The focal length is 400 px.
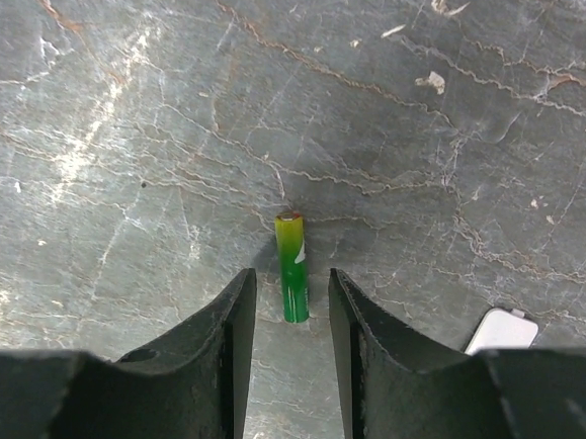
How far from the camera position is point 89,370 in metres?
0.03

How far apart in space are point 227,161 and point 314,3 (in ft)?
0.20

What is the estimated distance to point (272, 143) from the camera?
142mm

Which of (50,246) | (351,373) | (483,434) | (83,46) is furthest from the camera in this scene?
(50,246)

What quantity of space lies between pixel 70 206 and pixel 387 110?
0.393 feet

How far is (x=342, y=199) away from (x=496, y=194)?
2.39 inches

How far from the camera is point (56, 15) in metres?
0.12

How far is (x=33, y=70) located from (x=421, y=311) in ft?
0.56

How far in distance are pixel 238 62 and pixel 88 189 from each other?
0.07 meters

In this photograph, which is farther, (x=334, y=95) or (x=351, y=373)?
(x=334, y=95)

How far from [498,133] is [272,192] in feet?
0.28

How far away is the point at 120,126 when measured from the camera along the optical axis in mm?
137

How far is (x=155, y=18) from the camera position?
0.416 ft

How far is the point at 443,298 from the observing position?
0.17m

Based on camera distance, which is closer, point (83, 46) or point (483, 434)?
point (483, 434)

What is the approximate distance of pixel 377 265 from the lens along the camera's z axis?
160 mm

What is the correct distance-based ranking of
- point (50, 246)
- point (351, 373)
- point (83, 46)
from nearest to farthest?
point (351, 373) < point (83, 46) < point (50, 246)

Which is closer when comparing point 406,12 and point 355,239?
point 406,12

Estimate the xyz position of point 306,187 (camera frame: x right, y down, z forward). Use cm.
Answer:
(0.5, -1.2, 14.8)

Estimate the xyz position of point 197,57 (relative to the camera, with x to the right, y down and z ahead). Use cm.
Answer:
(-3.1, -5.3, 13.1)

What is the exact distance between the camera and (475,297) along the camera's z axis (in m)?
0.17

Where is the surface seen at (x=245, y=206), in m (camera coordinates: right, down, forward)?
(-0.018, -0.005, 0.149)

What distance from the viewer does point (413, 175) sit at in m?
0.15
